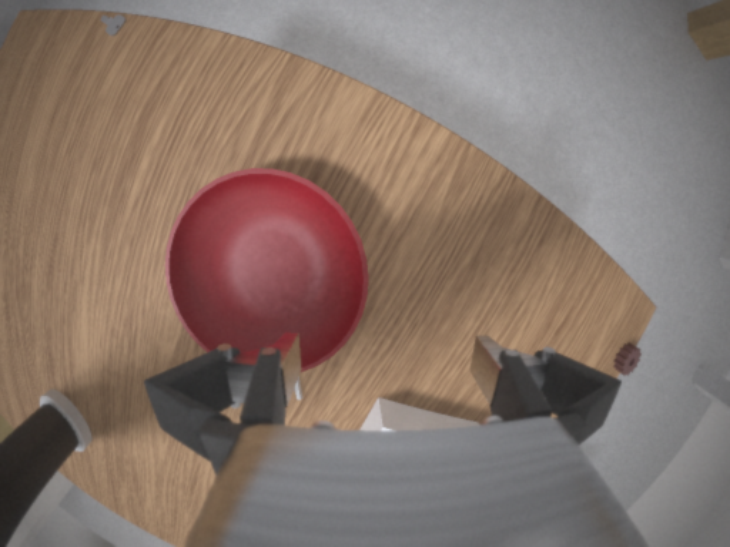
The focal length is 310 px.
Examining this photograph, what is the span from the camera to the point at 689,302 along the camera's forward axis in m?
1.248

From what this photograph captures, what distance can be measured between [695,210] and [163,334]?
8.073 feet

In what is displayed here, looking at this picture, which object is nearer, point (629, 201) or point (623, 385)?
point (629, 201)

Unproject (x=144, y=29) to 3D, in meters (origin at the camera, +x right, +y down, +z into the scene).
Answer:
(-0.185, -0.206, 0.151)

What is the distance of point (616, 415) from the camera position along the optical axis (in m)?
1.402

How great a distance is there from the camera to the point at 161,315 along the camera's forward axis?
21.0 cm

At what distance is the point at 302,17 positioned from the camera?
844 millimetres

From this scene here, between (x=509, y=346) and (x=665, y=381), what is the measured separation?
8.262ft

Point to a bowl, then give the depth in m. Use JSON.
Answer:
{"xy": [267, 265], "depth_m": 0.201}

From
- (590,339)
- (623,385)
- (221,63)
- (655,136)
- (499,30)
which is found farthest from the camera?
(623,385)

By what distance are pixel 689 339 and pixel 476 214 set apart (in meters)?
2.663

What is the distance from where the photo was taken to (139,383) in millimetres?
225

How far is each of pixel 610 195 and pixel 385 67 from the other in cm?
112.5

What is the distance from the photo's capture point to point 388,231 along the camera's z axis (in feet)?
0.670

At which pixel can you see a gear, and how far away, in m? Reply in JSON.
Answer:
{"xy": [628, 359], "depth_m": 0.230}

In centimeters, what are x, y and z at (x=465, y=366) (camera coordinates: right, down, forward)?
(8.2, 7.6, 23.3)

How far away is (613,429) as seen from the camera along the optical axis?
1.439m

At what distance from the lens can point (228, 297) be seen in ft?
0.669

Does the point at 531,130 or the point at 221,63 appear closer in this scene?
the point at 221,63
